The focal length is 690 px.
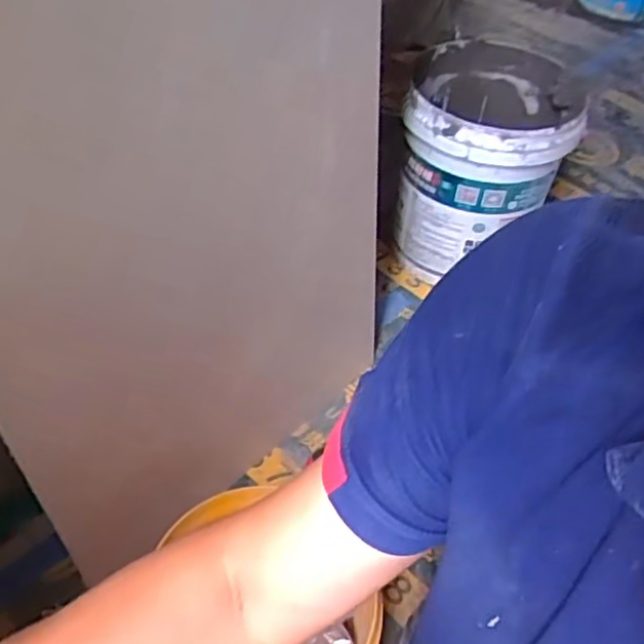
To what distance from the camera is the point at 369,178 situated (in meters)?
1.032

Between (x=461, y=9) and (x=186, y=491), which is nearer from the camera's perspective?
(x=186, y=491)

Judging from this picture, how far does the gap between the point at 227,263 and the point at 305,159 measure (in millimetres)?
186

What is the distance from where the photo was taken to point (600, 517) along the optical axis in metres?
0.262

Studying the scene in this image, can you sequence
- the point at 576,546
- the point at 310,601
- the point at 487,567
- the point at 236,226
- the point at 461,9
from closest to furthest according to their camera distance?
the point at 576,546
the point at 487,567
the point at 310,601
the point at 236,226
the point at 461,9

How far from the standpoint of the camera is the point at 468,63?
52.50 inches

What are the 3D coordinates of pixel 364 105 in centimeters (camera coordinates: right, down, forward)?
(5.8, -29.8, 95.0)

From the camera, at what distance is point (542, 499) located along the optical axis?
0.273m

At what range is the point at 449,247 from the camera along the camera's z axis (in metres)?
1.294

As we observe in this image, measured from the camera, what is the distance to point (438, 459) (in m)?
0.318

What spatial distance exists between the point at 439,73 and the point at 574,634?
1.228 metres

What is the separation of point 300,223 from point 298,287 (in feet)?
0.385

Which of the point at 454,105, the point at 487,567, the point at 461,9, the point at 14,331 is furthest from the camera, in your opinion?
the point at 461,9

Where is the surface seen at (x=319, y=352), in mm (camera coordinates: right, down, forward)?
(-4, 52, 1178)

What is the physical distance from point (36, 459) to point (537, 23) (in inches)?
90.31

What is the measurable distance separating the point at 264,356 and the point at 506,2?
1954mm

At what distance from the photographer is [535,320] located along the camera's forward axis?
0.276m

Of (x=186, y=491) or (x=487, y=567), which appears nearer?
(x=487, y=567)

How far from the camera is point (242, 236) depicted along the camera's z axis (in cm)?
98.1

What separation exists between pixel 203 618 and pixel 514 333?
24.0cm

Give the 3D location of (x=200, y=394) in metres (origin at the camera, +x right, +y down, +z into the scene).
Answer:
(-0.188, 0.112, 1.070)

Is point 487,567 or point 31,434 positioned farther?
point 31,434

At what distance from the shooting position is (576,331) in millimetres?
266
